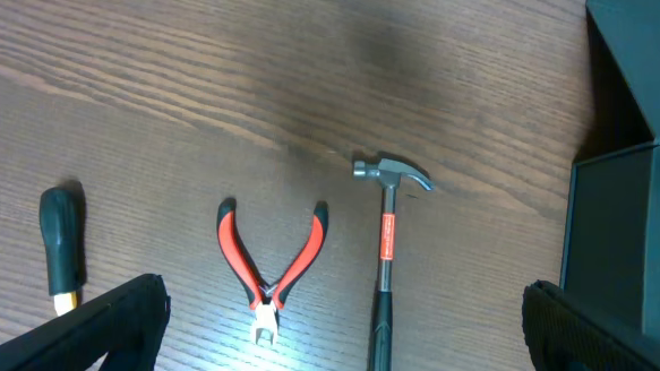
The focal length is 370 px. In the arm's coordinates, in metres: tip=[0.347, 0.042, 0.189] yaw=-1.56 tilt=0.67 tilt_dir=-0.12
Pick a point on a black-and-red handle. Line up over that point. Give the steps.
Black-and-red handle: at (308, 253)
Where the gripper would land: (320, 263)
Error right in the image ≈ -0.010 m
Error up in the image ≈ 0.007 m
Image right, in the arm's axes = (cos(yaw), sin(yaw)) = (cos(-1.56), sin(-1.56)) = (0.011, -1.000)
Image up, in the arm's axes = (-sin(yaw), cos(yaw)) = (1.000, 0.011)
Move = error right * image right + error up * image up = -0.010 * (0.011, -1.000) + 0.007 * (1.000, 0.011) = (0.007, 0.010) m
Target = tip + move = (0.347, 0.042) + (0.007, 0.010) = (0.354, 0.052) m
Length of the move = sqrt(0.007^2 + 0.010^2) = 0.012 m
Lined up to begin with (within 0.02 m)? 0.012 < 0.02, so yes
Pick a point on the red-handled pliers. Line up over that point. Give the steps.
Red-handled pliers: at (266, 295)
Where the gripper would land: (320, 263)
Error right in the image ≈ -0.040 m
Error up in the image ≈ -0.024 m
Image right, in the arm's axes = (cos(yaw), sin(yaw)) = (cos(-1.56), sin(-1.56)) = (0.011, -1.000)
Image up, in the arm's axes = (-sin(yaw), cos(yaw)) = (1.000, 0.011)
Move = error right * image right + error up * image up = -0.040 * (0.011, -1.000) + (-0.024) * (1.000, 0.011) = (-0.024, 0.040) m
Target = tip + move = (0.347, 0.042) + (-0.024, 0.040) = (0.323, 0.082) m
Length of the move = sqrt((-0.024)^2 + 0.040^2) = 0.047 m
Lined up to begin with (within 0.02 m)? 0.047 >= 0.02, so no
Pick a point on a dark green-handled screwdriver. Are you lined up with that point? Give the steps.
Dark green-handled screwdriver: at (59, 208)
Where the gripper would land: (320, 263)
Error right in the image ≈ -0.189 m
Error up in the image ≈ 0.038 m
Image right, in the arm's axes = (cos(yaw), sin(yaw)) = (cos(-1.56), sin(-1.56)) = (0.011, -1.000)
Image up, in the arm's axes = (-sin(yaw), cos(yaw)) = (1.000, 0.011)
Move = error right * image right + error up * image up = -0.189 * (0.011, -1.000) + 0.038 * (1.000, 0.011) = (0.036, 0.189) m
Target = tip + move = (0.347, 0.042) + (0.036, 0.189) = (0.383, 0.231) m
Length of the move = sqrt(0.036^2 + 0.189^2) = 0.192 m
Lined up (within 0.02 m)? 0.192 >= 0.02, so no
